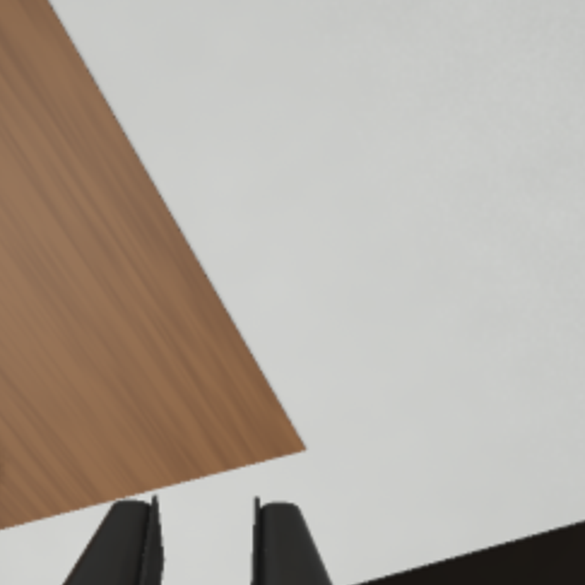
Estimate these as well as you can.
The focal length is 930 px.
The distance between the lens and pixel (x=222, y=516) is 400mm.
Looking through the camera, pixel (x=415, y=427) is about 364mm away.
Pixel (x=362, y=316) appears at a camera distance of 327mm.
